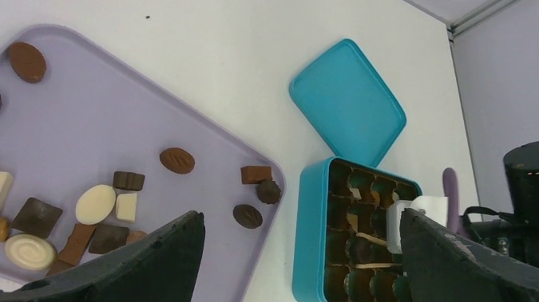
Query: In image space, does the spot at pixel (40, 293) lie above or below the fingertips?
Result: below
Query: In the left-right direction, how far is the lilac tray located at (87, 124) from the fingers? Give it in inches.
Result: 8.2 in left
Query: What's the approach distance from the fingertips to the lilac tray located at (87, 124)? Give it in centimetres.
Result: approximately 16.9 cm
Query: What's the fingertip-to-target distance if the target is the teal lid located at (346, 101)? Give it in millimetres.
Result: approximately 427 mm
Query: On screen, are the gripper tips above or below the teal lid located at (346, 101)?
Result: below
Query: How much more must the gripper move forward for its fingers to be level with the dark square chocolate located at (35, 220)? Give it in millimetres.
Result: approximately 69 mm
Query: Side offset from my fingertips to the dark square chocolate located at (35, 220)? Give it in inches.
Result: 8.6 in left
